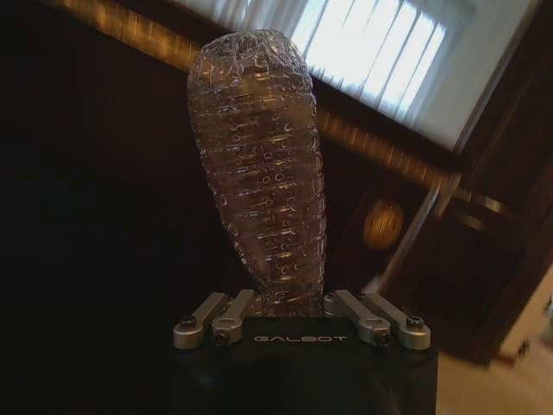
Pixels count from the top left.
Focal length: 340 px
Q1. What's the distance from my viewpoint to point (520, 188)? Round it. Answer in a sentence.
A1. Point (520, 188) lies at roughly 1.7 m from the camera.

